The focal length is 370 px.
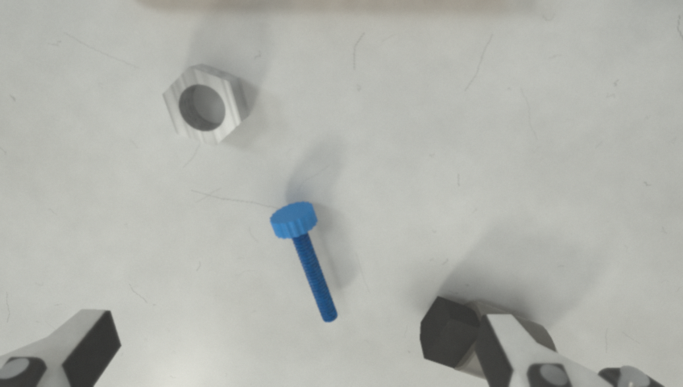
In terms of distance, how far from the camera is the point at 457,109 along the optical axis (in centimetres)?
11.2

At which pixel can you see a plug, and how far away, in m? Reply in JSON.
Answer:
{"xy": [460, 331], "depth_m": 0.124}

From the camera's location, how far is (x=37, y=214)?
130mm

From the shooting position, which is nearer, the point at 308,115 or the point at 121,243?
the point at 308,115

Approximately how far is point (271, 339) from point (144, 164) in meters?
0.08

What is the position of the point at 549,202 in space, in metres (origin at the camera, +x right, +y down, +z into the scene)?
(0.069, 0.003, 0.123)

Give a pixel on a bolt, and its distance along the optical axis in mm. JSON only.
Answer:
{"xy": [295, 226], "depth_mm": 113}

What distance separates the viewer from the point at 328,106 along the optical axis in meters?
0.11

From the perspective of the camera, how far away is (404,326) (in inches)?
5.75

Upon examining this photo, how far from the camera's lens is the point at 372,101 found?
0.11m

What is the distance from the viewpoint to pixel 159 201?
12.6cm

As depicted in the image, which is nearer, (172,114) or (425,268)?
(172,114)

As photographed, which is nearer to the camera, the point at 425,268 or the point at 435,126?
the point at 435,126

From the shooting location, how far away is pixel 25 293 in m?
0.14

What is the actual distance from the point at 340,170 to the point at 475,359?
7.7cm

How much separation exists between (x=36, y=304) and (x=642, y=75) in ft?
0.73

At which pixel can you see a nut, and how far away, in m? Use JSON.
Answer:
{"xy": [188, 113], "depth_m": 0.108}

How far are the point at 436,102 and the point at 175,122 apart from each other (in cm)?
7.5

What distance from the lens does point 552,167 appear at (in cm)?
11.8

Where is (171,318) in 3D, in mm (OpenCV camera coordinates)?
(-67, 49, 147)
